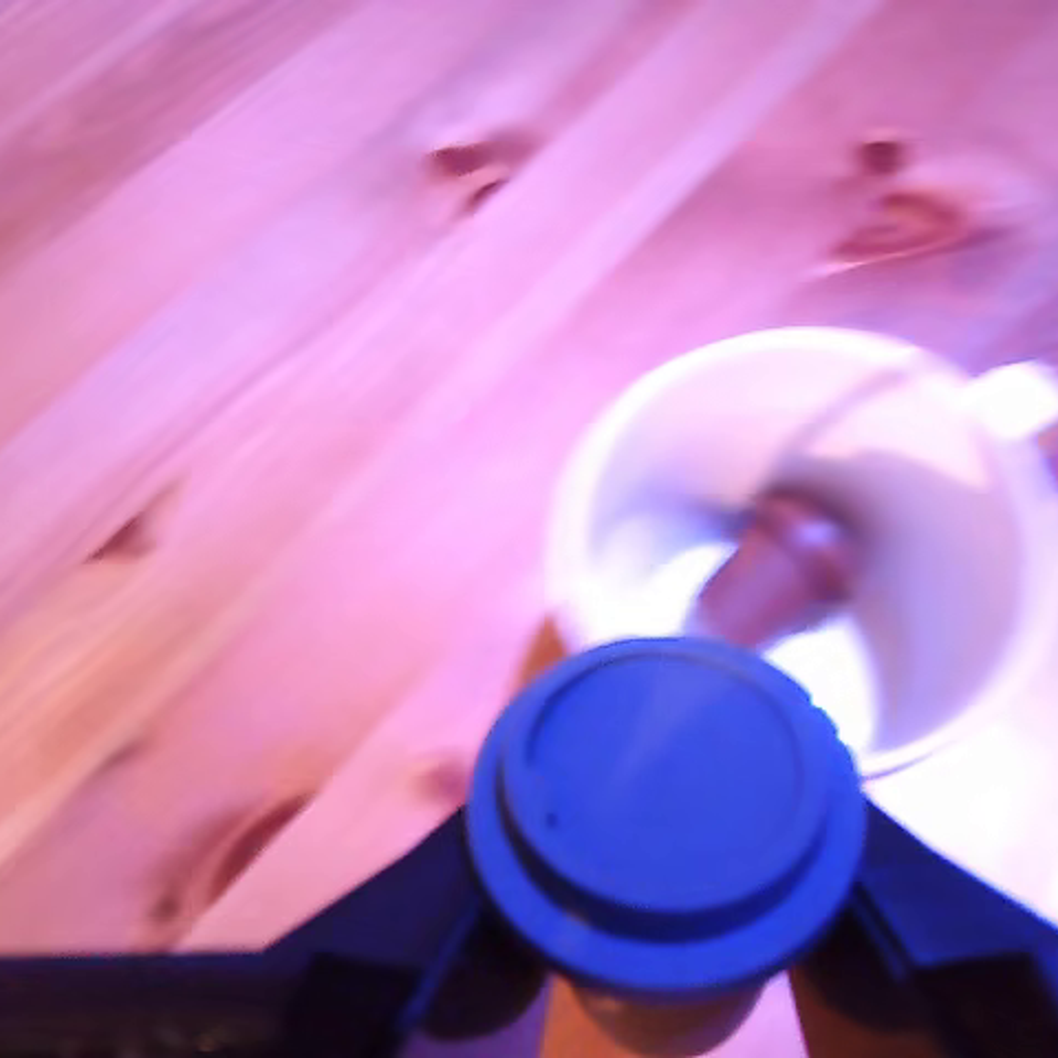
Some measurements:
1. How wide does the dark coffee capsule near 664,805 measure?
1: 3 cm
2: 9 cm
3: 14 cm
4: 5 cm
1
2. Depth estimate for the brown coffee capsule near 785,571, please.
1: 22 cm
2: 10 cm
1
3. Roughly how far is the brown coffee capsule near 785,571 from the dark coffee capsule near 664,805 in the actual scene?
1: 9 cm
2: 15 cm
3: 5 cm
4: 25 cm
2
